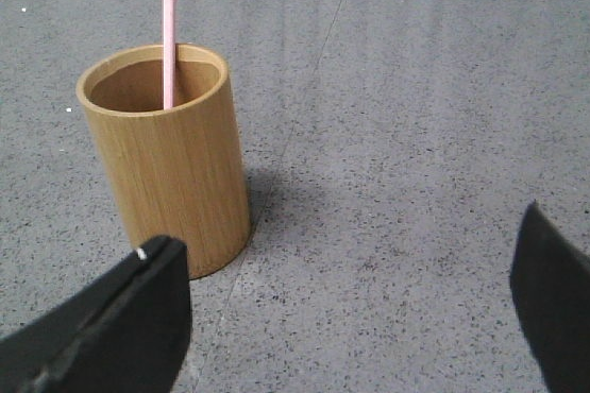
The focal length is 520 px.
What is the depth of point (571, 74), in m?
0.543
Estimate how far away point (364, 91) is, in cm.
52.3
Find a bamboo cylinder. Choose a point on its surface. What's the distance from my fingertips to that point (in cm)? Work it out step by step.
Where the fingertips would meet: pixel (350, 269), depth ≈ 11.7 cm
Bamboo cylinder: pixel (173, 167), depth ≈ 28.8 cm
Ahead = object depth − fingertip depth = 28.8 − 11.7 = 17.1 cm
Right of the fingertips ≈ -9.2 cm
Down from the fingertips ≈ -0.9 cm
Straight-line distance = √(ahead² + right² + down²) = √(17.1² + (-9.2)² + (-0.9)²) = 19.4 cm
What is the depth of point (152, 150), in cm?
27.8
